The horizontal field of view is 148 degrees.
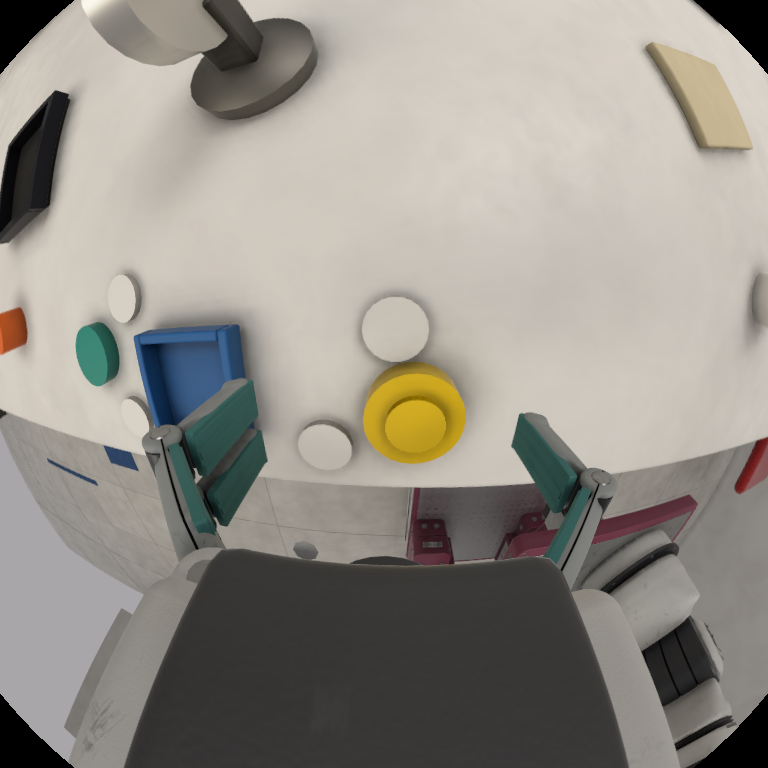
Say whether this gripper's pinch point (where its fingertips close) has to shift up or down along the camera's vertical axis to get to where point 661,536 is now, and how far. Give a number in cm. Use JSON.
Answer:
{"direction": "down", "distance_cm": 18.6}

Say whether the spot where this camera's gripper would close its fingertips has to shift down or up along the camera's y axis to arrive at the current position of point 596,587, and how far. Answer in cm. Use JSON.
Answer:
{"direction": "down", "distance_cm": 24.7}

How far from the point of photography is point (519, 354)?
0.667 feet

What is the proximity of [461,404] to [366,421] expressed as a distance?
6.4 cm

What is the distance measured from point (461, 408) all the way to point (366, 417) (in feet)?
0.209

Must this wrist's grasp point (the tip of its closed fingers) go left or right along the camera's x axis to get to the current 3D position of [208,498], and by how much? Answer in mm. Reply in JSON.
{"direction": "left", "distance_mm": 66}

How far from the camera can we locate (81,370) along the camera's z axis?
19.9 cm

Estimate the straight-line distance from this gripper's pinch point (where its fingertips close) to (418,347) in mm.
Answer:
81

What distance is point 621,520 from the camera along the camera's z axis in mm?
260

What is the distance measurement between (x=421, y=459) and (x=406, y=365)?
6.9cm

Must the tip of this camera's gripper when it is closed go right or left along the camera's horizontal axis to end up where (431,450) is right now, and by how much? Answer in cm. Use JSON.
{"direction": "right", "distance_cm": 3.2}

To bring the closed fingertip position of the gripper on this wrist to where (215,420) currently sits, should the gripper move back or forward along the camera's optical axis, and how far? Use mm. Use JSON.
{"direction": "back", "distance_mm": 39}

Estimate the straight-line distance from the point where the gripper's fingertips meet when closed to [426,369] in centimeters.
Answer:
7.4

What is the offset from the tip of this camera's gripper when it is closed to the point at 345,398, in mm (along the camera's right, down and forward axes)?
(-30, -9, 89)

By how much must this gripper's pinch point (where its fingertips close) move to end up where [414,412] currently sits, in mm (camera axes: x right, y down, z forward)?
(18, -2, 56)

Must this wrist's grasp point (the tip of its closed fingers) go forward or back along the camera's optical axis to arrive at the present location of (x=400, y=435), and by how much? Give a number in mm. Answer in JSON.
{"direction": "forward", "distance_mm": 63}

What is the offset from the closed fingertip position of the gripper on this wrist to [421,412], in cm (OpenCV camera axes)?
(2.2, -0.2, 5.6)

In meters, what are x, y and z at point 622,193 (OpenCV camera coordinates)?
(0.191, -0.152, 0.148)

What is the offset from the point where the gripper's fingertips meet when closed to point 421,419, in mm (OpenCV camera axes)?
(22, 3, 58)

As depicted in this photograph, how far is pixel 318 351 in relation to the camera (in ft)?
0.679
